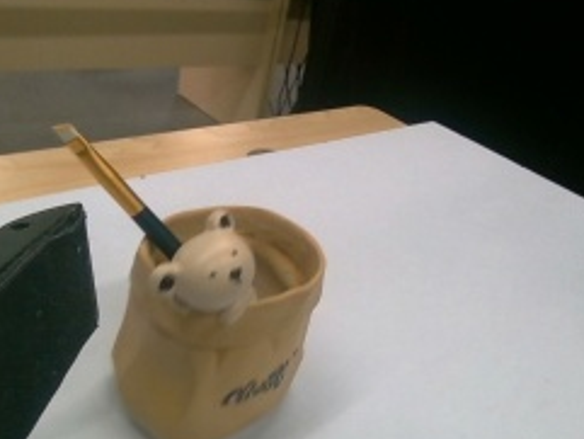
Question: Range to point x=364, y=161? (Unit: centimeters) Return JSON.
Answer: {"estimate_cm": 50.8}

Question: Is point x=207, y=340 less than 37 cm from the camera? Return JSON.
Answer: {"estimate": true}

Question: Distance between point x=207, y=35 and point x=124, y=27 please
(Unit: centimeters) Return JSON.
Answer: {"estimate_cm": 29.2}

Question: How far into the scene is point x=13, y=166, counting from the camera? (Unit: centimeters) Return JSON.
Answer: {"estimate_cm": 40.8}

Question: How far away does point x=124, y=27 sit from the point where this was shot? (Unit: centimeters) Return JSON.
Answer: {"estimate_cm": 155.6}

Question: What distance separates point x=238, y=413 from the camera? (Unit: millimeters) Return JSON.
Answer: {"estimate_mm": 213}

